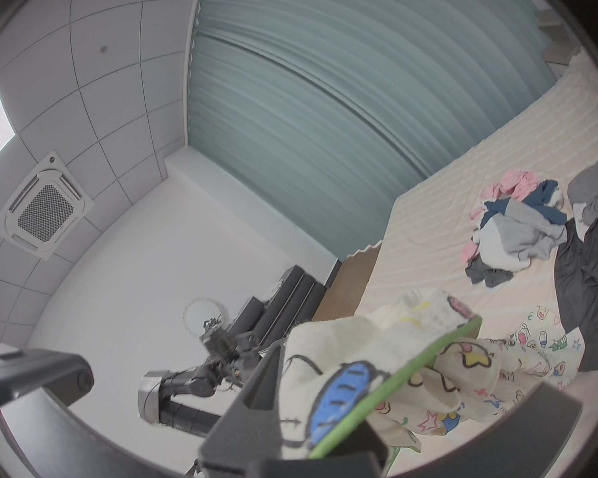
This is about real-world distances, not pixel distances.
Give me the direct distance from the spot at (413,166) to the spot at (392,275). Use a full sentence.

From the spot at (413,166) to the spot at (392,275) it is 96.0 centimeters.

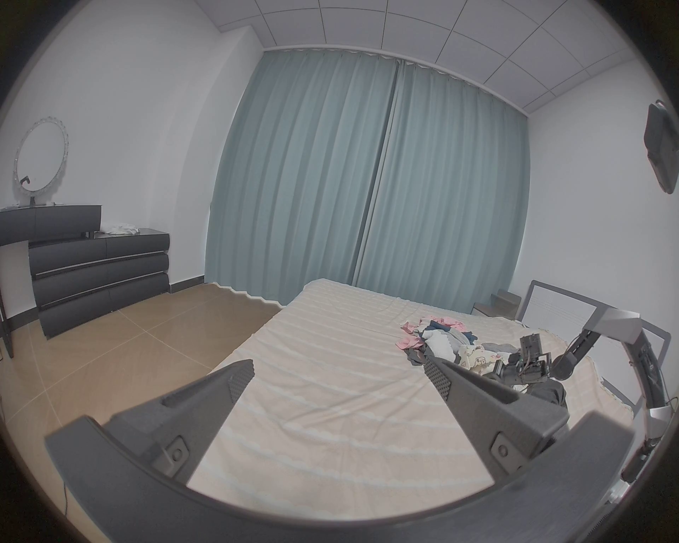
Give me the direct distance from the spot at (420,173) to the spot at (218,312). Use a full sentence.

From the spot at (420,173) to the spot at (218,312) it is 213.9 centimeters.

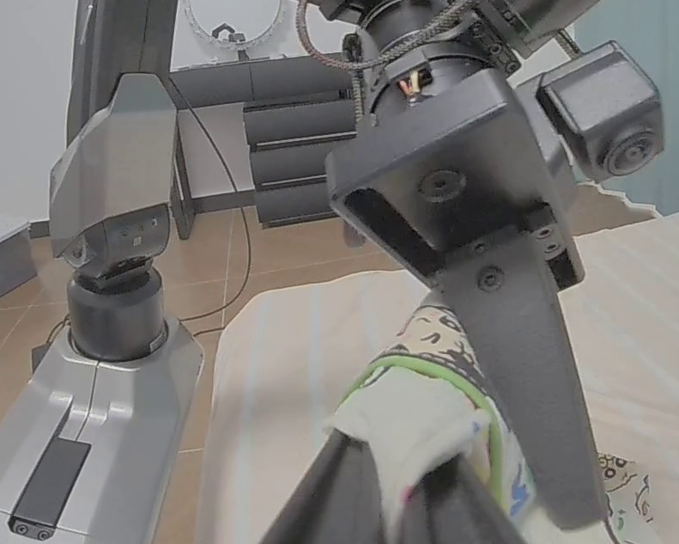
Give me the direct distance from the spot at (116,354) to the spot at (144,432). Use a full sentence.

From the spot at (116,354) to the spot at (144,432) it is 6.9 centimeters.

